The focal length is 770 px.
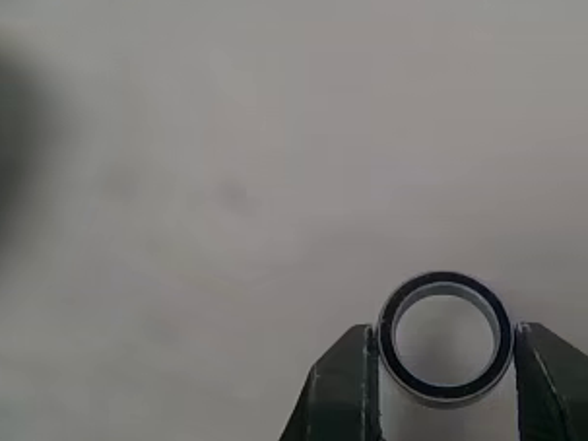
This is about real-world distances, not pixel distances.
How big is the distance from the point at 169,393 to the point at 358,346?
5.5 cm

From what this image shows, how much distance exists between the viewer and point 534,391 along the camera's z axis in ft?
0.28

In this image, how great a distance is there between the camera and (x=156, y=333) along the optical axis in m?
0.14

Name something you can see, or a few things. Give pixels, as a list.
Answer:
- tiny thin dark-edged metal ring [445,286]

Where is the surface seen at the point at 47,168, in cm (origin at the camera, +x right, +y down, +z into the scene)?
(-5.1, -1.1, 16.3)

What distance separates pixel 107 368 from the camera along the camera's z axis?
0.14m

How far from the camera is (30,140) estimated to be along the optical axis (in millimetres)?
165

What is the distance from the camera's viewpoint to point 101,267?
15.1cm

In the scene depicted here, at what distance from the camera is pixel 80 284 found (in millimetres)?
150

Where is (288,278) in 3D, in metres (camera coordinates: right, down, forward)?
(-0.001, 0.011, 0.141)

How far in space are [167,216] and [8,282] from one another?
0.107ft

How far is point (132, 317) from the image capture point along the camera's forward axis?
144mm

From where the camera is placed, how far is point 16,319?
0.15 meters
